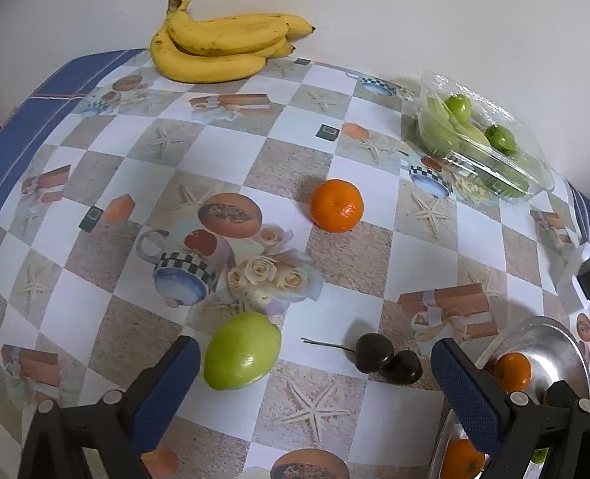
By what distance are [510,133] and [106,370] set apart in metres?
0.514

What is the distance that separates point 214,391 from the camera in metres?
0.159

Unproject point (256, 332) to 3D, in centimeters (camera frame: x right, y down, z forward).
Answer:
(-2.2, 5.2, 15.0)

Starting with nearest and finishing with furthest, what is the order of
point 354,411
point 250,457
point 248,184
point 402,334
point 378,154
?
point 250,457
point 354,411
point 402,334
point 248,184
point 378,154

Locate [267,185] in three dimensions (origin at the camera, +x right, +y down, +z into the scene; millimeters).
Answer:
(-24, -47, 237)

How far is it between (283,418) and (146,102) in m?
0.367

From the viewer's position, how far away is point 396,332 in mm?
188

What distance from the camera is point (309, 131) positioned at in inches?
10.76

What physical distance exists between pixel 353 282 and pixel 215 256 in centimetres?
10.5

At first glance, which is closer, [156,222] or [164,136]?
[156,222]

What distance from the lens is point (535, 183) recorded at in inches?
8.71

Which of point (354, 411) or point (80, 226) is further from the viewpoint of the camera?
point (80, 226)

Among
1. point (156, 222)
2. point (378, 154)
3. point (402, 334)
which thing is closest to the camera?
point (402, 334)

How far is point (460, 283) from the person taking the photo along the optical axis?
0.693 ft

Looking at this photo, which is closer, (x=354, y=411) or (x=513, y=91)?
(x=354, y=411)

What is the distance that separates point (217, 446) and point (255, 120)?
0.293 metres

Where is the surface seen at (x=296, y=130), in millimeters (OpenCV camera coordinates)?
(0, -113, 272)

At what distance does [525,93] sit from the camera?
0.264m

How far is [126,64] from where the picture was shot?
1.113 ft

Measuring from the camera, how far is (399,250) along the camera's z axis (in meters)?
0.220

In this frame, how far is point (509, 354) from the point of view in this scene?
0.531 feet

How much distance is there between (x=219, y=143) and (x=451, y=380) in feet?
0.859

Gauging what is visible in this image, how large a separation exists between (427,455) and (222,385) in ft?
0.523
